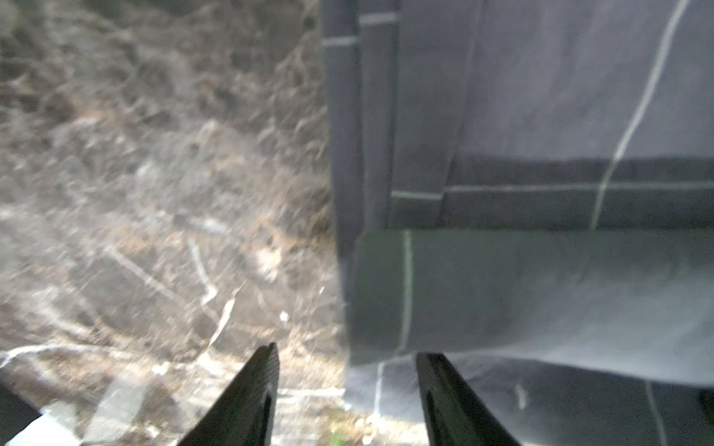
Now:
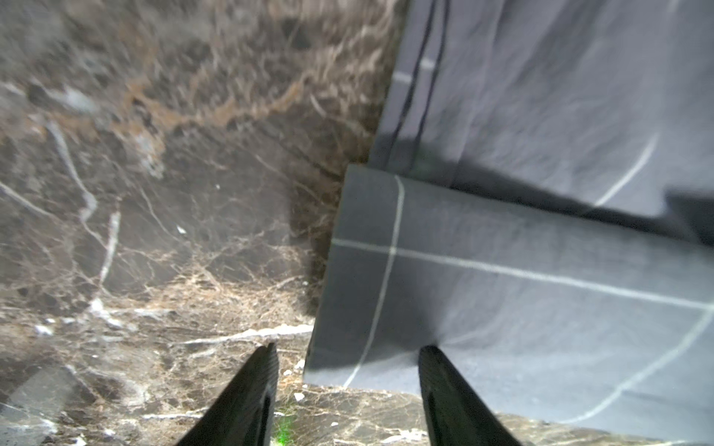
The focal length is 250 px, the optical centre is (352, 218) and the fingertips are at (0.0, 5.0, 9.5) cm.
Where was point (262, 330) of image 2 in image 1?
[342, 389]
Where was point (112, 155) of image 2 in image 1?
[236, 262]
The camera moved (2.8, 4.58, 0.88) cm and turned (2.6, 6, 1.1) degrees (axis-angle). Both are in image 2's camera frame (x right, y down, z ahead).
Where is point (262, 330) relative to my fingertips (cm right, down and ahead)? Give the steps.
Match in image 1: (342, 389)
Lens distortion: small
Corrected for the turn = (342, 389) rotated by (-2.6, -6, -1.1) degrees = (318, 408)
Shift in y = 408 - 330 = 78 px
Pixels from centre = 408 - 218 = 190 px
Depth = (focal length * move down - pixels from centre * move ahead) / shift = (250 * 4.58 - 190 * 0.88) / 78 = (1145 - 167.2) / 78 = 977.8 / 78 = 12.5 cm
Right of the camera: about -4.5 cm
Down from the camera: about 5.3 cm
From the fingertips = (right, down, depth) - fingertips = (-4.5, 5.3, 12.5) - (0.0, 5.0, 9.5) = (-4.5, 0.3, 3.0) cm
Between the fingers? no
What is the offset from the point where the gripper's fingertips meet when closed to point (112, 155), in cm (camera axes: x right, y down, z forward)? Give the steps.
Match in image 1: (236, 262)
Lens distortion: small
Corrected for the turn = (236, 262) rotated by (-2.6, -6, -1.1) degrees = (202, 279)
Shift in y = 279 - 155 = 124 px
Pixels from centre = 279 - 218 = 61 px
Depth = (focal length * move down - pixels from centre * move ahead) / shift = (250 * 4.58 - 61 * 0.88) / 124 = (1145 - 53.68) / 124 = 1091.32 / 124 = 8.8 cm
Right of the camera = (x - centre x) * depth / focal length = (112 - 352) * 8.8 / 250 = -8.4 cm
Down from the camera = (y - centre y) * depth / focal length = (155 - 218) * 8.8 / 250 = -2.2 cm
From the fingertips = (right, down, depth) - fingertips = (-8.4, -2.2, 8.8) - (0.0, 5.0, 9.5) = (-8.4, -7.2, -0.7) cm
Between the fingers? no
